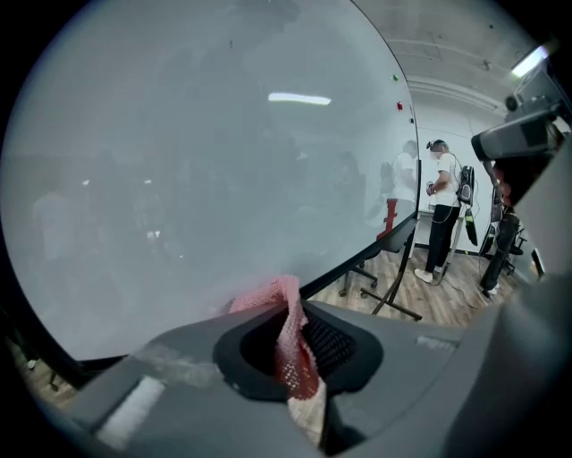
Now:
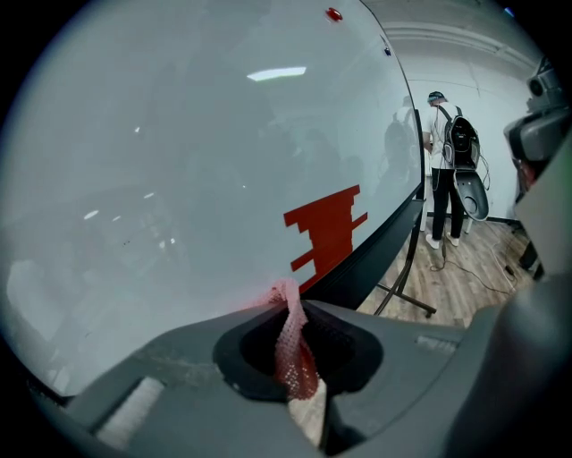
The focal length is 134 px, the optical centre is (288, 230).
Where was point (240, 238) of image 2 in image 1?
[381, 202]
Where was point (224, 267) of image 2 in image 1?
[377, 210]
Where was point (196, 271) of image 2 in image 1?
[374, 207]
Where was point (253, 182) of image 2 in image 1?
[386, 186]
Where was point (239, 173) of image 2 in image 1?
[385, 181]
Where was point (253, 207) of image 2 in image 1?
[385, 193]
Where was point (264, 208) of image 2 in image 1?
[386, 195]
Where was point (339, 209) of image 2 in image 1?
[393, 206]
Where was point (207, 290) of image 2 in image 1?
[373, 217]
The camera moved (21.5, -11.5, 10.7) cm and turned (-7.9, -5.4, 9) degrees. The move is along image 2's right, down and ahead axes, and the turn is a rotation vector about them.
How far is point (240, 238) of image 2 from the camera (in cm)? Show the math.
In image 1: (381, 202)
Lens distortion: too large to triangulate
Estimated depth ~ 8.6 cm
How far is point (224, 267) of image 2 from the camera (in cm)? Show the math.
In image 1: (377, 210)
Lens distortion: too large to triangulate
Estimated depth ~ 8.5 cm
